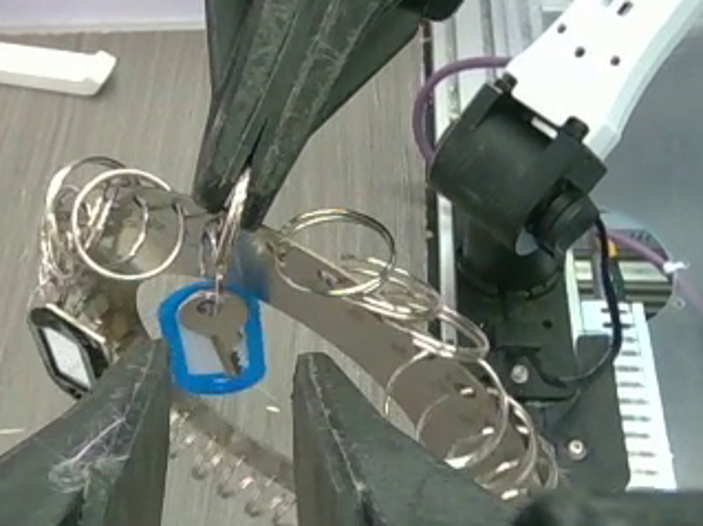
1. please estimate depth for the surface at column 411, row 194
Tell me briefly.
Close to 0.637 m.
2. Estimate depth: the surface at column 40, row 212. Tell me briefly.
The camera is 0.632 m from the surface at column 40, row 212.
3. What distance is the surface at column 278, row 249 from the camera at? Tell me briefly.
Roughly 0.159 m.
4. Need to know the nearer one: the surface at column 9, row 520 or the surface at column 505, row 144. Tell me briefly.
That's the surface at column 9, row 520.
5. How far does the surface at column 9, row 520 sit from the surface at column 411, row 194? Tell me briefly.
Looks like 0.575 m.
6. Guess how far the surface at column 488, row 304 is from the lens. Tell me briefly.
Around 0.565 m.
